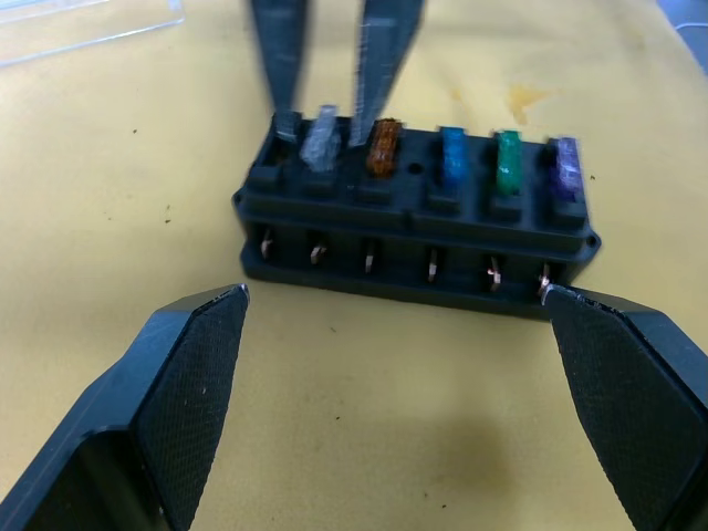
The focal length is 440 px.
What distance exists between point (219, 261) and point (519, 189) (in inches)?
3.62

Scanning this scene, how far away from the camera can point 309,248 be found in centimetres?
12.6

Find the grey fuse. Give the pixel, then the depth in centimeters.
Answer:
(322, 137), 11.7 centimeters

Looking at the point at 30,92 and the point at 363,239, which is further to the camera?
the point at 30,92

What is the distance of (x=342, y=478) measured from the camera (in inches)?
4.05

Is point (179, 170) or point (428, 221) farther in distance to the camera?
point (179, 170)

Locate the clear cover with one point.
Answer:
[90,24]

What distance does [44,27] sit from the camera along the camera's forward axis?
20.9cm

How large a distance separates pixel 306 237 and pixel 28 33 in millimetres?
193

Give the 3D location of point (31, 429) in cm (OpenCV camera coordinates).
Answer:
(-8.0, 4.1, 10.6)

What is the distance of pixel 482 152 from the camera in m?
0.12

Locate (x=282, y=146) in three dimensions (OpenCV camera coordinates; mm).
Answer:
(-20, -33, 124)

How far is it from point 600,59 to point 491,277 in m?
0.15

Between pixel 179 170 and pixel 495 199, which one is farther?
pixel 179 170

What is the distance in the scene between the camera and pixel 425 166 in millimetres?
120

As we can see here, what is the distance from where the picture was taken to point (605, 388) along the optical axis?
7.7cm

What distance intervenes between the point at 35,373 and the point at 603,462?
0.450 ft

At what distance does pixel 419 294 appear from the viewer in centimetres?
12.6

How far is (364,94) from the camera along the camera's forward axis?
114 millimetres
